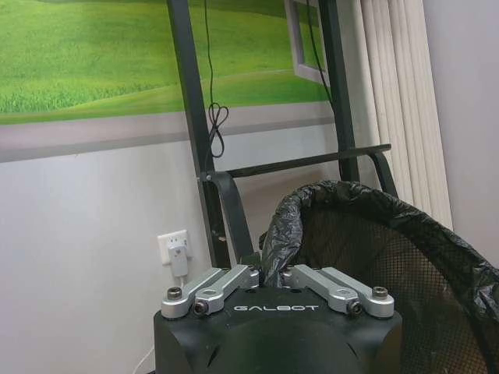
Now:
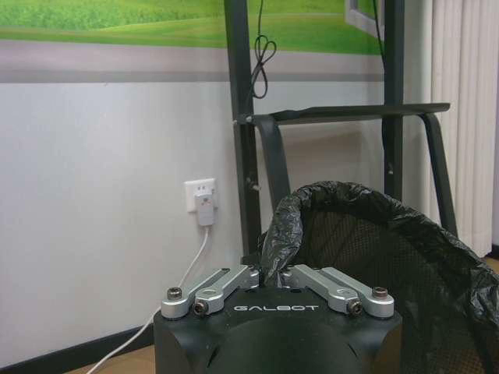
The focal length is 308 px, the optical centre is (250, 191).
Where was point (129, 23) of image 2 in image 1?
[95, 99]
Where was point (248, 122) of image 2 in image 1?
[208, 180]
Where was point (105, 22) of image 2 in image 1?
[73, 100]
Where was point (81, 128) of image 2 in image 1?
[54, 197]
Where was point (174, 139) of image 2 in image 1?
[144, 198]
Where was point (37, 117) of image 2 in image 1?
[11, 192]
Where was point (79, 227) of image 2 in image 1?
[56, 292]
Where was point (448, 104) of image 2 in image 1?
[389, 144]
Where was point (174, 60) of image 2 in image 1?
[139, 126]
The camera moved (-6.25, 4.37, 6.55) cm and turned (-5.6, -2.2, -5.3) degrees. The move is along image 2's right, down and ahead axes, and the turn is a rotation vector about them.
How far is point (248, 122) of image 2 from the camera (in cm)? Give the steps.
In image 1: (208, 180)
Lens distortion: small
Without the rotation = (208, 180) rotated by (5.6, 2.2, 5.3) degrees = (222, 146)
Parallax in x = 222 − 248 = -26 px
Pixels from centre = 222 − 250 = -28 px
Depth = (focal length × move right − pixels from centre × move ahead) / parallax = (308 × (-6.25) − (-28) × 6.55) / (-26) = (-1925 − (-183.4)) / (-26) = -1741.6 / (-26) = 67.0 cm
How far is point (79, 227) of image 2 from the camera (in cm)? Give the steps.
In image 1: (56, 292)
Lens distortion: small
Without the rotation = (56, 292) rotated by (5.6, 2.2, 5.3) degrees = (70, 241)
Parallax in y = 241 − 227 = 14 px
Pixels from centre = 241 − 191 = 50 px
Depth = (focal length × move down − pixels from centre × move ahead) / parallax = (308 × 4.37 − 50 × 6.55) / 14 = (1345.96 − 327.5) / 14 = 1018.46 / 14 = 72.7 cm
